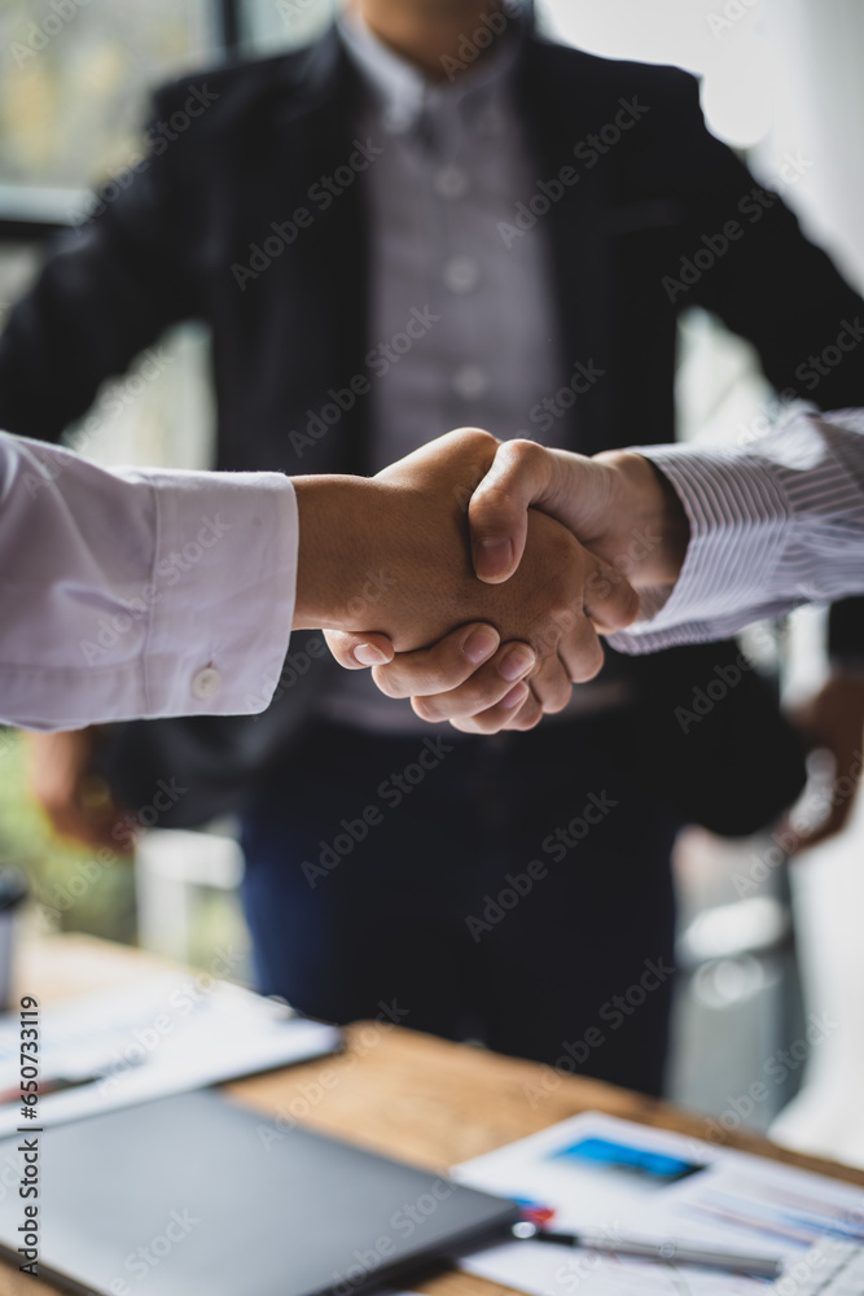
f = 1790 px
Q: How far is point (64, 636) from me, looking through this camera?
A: 103 centimetres
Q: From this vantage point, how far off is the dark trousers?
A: 157 centimetres
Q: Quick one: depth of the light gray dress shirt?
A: 151 centimetres
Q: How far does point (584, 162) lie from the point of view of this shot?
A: 143 centimetres
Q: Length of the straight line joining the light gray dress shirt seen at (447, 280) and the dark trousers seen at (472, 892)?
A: 53 centimetres
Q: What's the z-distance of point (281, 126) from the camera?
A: 154 centimetres
